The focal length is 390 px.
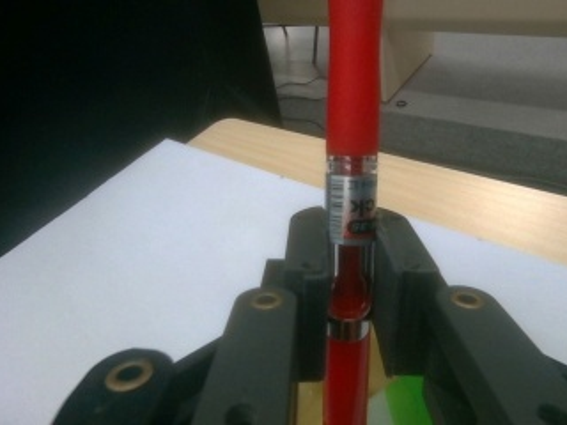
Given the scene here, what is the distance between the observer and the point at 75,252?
0.382 metres

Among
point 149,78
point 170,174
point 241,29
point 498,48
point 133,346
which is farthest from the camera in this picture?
point 498,48

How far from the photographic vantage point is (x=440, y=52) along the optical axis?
199.3cm

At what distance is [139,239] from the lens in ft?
1.229

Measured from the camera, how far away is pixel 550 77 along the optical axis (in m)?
1.620

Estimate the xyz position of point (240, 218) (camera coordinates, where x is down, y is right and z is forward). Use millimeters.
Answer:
(6, -40, 366)

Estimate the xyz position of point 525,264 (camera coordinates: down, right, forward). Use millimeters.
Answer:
(38, 174, 263)

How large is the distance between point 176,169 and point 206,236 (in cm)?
12.7

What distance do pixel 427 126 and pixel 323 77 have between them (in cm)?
67.2

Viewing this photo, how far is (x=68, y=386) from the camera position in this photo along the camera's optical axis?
27.9 centimetres

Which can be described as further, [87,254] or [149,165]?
[149,165]

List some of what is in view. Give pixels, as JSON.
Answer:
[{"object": "red pen", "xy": [353, 133]}]

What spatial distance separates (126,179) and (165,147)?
63mm

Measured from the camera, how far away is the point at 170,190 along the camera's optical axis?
1.383ft

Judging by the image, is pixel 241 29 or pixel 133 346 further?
pixel 241 29

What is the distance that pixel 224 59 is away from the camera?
3.731ft

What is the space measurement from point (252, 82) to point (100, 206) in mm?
933

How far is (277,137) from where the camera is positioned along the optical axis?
0.492 meters
